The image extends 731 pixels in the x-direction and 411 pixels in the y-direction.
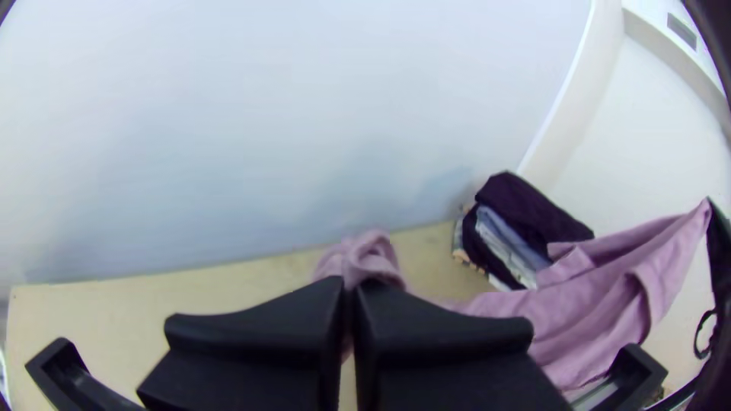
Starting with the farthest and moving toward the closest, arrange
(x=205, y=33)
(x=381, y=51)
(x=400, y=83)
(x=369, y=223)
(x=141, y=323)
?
(x=369, y=223) > (x=400, y=83) > (x=381, y=51) > (x=141, y=323) > (x=205, y=33)

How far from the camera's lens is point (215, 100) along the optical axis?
0.282m

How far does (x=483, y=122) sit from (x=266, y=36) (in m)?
0.529

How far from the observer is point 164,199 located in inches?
13.07

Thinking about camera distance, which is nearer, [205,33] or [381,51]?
[205,33]

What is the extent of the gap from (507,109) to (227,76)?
0.653 metres

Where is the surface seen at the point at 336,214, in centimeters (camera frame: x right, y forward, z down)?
(-2.1, 53.9, 0.8)

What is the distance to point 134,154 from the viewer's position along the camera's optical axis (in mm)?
262

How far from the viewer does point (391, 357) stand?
0.126ft

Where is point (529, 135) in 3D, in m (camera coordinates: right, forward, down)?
(0.634, 0.726, -0.260)

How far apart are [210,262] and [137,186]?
8.53 inches

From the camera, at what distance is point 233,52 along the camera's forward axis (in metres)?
0.250

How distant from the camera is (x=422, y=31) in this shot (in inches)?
13.00

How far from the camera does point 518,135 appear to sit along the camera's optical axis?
68.7 centimetres

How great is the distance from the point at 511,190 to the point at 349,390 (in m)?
0.492

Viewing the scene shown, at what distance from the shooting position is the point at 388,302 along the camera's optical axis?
0.066 meters

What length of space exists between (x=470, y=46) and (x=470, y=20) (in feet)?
0.186

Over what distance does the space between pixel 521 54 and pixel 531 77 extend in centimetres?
10.9

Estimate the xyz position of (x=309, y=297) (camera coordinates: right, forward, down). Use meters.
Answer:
(-0.010, 0.070, 0.024)

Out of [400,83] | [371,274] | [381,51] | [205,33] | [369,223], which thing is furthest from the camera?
[369,223]

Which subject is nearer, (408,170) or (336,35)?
(336,35)

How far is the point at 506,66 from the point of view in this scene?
0.452 meters

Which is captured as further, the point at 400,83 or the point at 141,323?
the point at 400,83
